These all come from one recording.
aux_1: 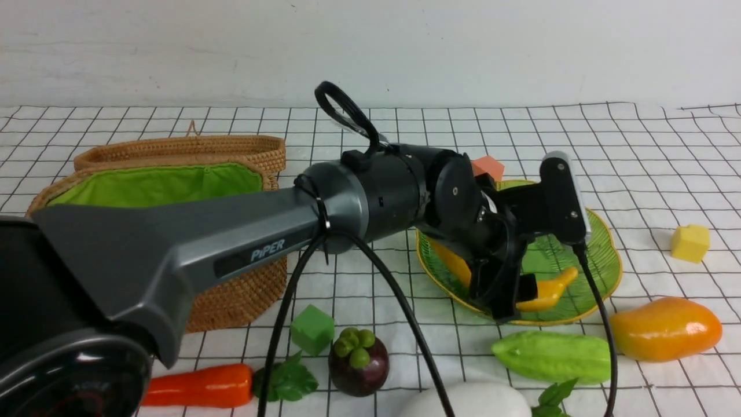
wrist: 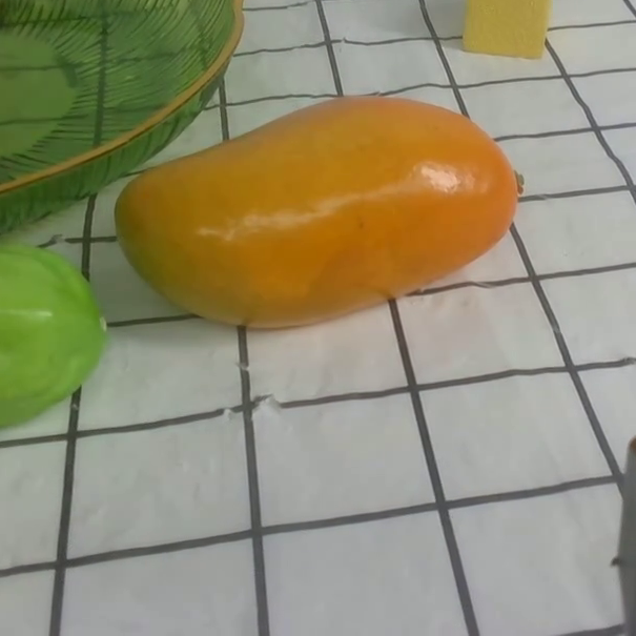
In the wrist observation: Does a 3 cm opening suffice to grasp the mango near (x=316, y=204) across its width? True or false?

False

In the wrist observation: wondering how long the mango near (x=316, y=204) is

About 11.4 cm

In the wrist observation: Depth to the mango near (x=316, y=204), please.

About 26.7 cm

